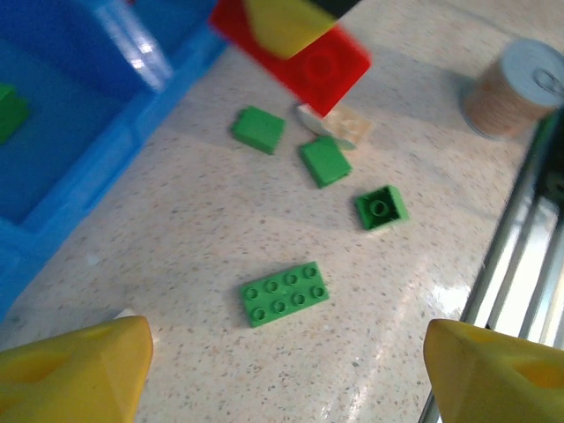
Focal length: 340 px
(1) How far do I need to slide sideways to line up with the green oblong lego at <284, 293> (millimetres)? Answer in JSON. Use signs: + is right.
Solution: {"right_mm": -2}
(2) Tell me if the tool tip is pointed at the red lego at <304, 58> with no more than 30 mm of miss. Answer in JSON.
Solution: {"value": false}
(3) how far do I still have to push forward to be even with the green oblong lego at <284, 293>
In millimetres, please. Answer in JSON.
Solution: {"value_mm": 136}
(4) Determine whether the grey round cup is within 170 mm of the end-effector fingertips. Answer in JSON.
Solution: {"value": false}
